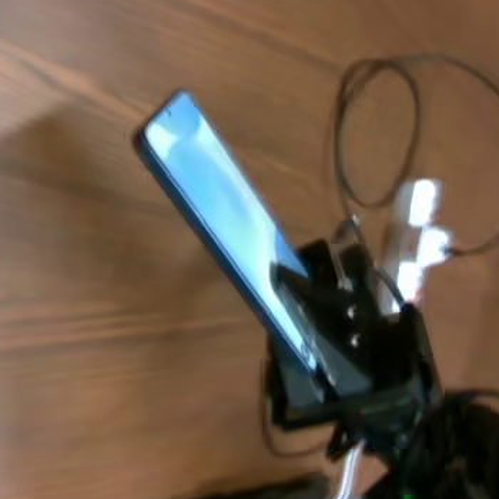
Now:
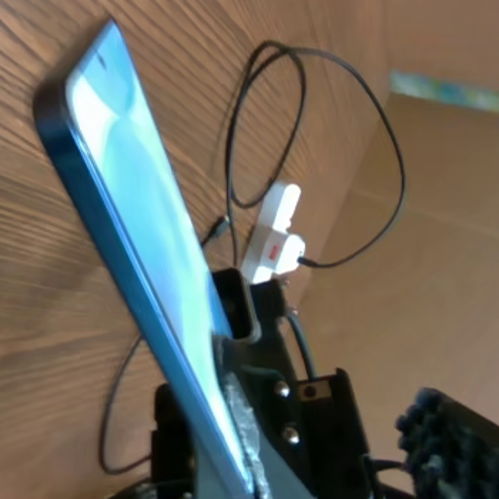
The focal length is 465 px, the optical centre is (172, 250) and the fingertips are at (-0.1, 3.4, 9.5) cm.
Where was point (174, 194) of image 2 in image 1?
[237, 180]
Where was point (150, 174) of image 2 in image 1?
[213, 169]
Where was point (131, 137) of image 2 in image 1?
[196, 150]
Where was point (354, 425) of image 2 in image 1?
[412, 336]
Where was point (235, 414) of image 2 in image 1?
[291, 313]
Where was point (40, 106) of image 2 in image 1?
[136, 144]
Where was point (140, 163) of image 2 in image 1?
[204, 164]
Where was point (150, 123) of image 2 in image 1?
[214, 141]
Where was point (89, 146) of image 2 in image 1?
[160, 157]
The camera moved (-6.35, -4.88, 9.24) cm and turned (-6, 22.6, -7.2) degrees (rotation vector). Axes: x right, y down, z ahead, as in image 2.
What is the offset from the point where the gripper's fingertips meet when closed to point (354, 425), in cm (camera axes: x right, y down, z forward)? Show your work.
In image 1: (412, 336)
Lens distortion: small
Without the rotation = (412, 336) rotated by (6, -22.6, 7.2) degrees = (201, 295)
Shift in x = 201 − 354 = -153 px
Pixels from centre = 201 − 172 = 29 px
Depth = (focal length × move right − pixels from centre × move ahead) ÷ shift = (465 × (-6.35) − 29 × 9.24) ÷ (-153) = (-2952.75 − 267.96) ÷ (-153) = -3220.71 ÷ (-153) = 21.1 cm
Right of the camera = (x − centre x) × depth ÷ focal length = (354 − 172) × 21.1 ÷ 465 = 8.3 cm
Down from the camera = (y − centre y) × depth ÷ focal length = (425 − 250) × 21.1 ÷ 465 = 7.9 cm
Offset = (right, down, depth) − fingertips = (8.3, 7.9, 21.1) − (-0.1, 3.4, 9.5) = (8.4, 4.5, 11.6) cm
If I closed now, would that point be between the fingertips? no
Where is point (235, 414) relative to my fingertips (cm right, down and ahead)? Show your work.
In image 1: (291, 313)
Lens distortion: small
Without the rotation = (291, 313) rotated by (6, -22.6, 7.2) degrees = (99, 265)
Shift in y = 265 − 414 = -149 px
Pixels from centre = 265 − 250 = 15 px
Depth = (focal length × move down − pixels from centre × move ahead) ÷ shift = (465 × (-4.88) − 15 × 9.24) ÷ (-149) = (-2269.2 − 138.6) ÷ (-149) = -2407.8 ÷ (-149) = 16.2 cm
Right of the camera = (x − centre x) × depth ÷ focal length = (235 − 172) × 16.2 ÷ 465 = 2.2 cm
Down from the camera = (y − centre y) × depth ÷ focal length = (414 − 250) × 16.2 ÷ 465 = 5.7 cm
Offset = (right, down, depth) − fingertips = (2.2, 5.7, 16.2) − (-0.1, 3.4, 9.5) = (2.3, 2.3, 6.7) cm
If I closed now, would that point be between the fingertips? no
